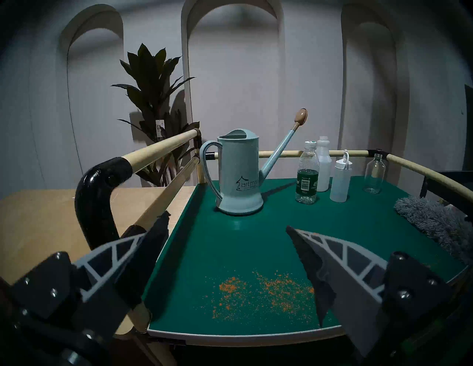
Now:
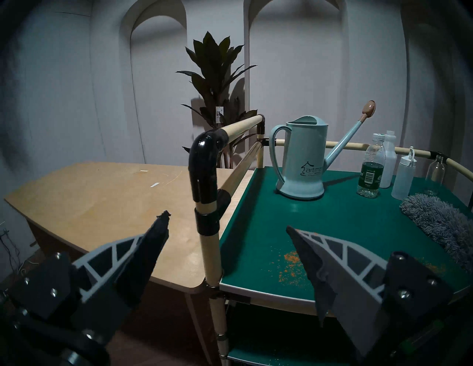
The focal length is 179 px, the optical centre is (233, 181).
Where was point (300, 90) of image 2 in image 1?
[241, 100]
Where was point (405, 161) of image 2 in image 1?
[340, 165]
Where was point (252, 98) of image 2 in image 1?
[194, 109]
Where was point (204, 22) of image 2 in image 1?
[141, 33]
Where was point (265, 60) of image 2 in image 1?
[205, 71]
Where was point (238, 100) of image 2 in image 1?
[180, 113]
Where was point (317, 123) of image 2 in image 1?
[247, 137]
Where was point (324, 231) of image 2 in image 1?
[262, 249]
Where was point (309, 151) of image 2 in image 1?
[242, 165]
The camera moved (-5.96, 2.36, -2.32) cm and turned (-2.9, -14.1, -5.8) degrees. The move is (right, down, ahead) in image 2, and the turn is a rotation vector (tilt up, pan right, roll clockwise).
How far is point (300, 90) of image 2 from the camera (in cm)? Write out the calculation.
Same point in image 1: (241, 100)
Lens distortion: too large to triangulate
Estimated depth ~ 148.8 cm
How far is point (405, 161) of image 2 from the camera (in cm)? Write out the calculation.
Same point in image 1: (340, 165)
Lens distortion: too large to triangulate
Estimated depth ~ 43.2 cm
